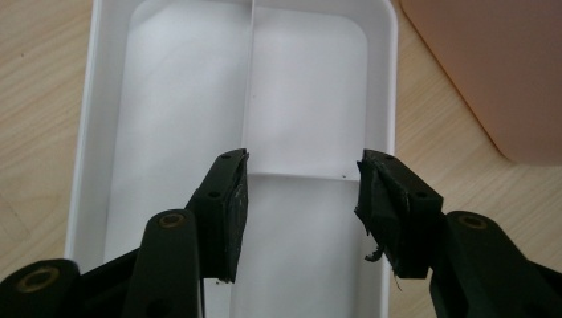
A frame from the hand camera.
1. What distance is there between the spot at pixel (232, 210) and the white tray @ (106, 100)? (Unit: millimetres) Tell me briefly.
It comes to 126 mm.
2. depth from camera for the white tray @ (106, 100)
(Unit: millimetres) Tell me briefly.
Its depth is about 163 mm.
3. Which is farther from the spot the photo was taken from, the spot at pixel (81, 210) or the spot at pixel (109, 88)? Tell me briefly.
The spot at pixel (109, 88), it's more distant.
